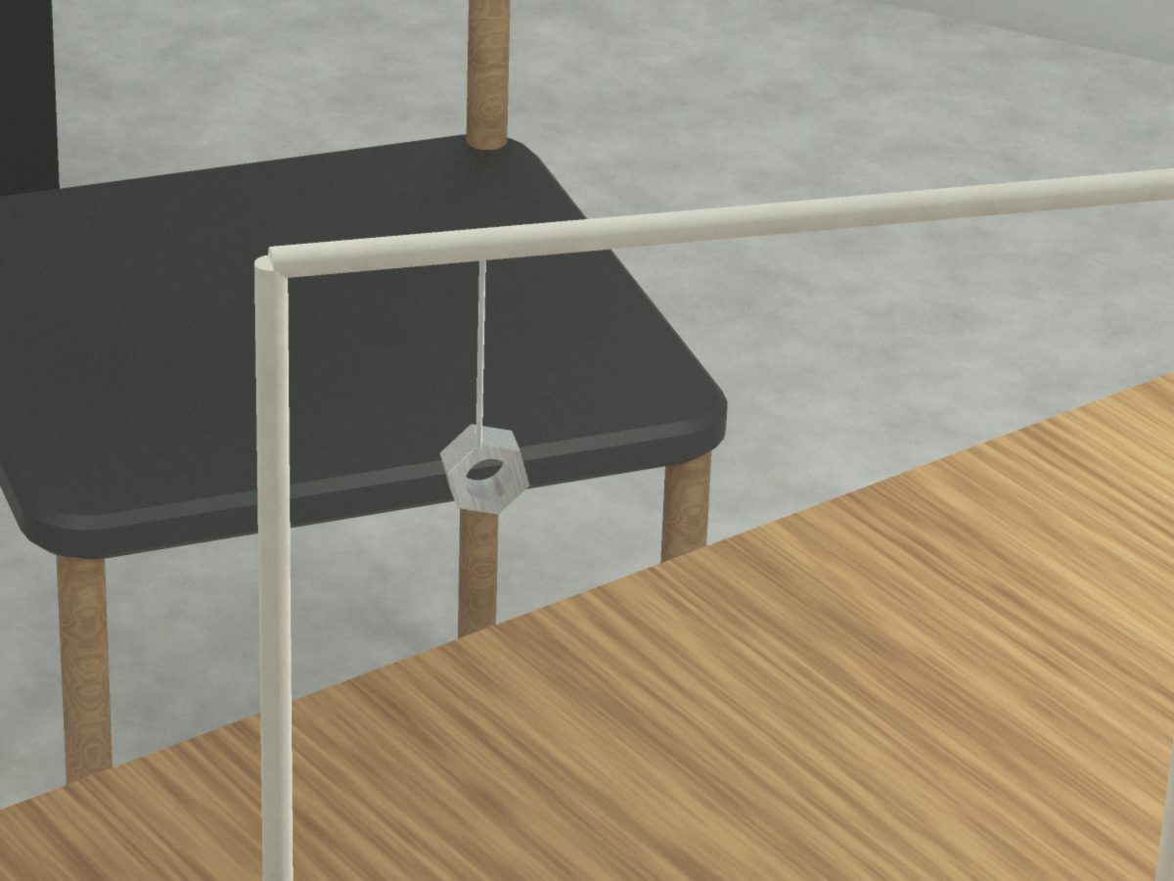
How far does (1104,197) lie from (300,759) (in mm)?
537

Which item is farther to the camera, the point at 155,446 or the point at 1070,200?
the point at 155,446

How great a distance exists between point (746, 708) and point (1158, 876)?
30.7 centimetres

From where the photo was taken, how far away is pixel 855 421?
3305 mm

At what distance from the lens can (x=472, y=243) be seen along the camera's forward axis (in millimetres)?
1284

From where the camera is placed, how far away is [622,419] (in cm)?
238.1

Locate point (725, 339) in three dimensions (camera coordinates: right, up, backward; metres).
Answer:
(0.120, 0.088, -3.420)

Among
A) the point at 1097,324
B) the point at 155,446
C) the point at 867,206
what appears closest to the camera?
the point at 867,206

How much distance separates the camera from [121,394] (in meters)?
2.388

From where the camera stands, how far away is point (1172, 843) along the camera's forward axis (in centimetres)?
148.8

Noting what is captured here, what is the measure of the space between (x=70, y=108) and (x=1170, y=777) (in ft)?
8.015

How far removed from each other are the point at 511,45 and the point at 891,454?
843 mm

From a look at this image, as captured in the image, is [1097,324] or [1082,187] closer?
[1082,187]

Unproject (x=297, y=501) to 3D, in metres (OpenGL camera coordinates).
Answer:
(-0.169, -0.036, -2.305)

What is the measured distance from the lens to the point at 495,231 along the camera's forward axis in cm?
128.7

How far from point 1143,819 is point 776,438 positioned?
1.586 m

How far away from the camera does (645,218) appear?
1.298 meters

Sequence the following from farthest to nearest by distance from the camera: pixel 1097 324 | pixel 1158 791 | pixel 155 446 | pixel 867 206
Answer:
pixel 1097 324
pixel 155 446
pixel 1158 791
pixel 867 206

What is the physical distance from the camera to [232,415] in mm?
2371

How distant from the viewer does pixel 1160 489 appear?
1.940m

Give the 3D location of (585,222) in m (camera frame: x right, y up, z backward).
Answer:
(0.000, 0.071, -1.294)

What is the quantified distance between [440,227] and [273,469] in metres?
1.290
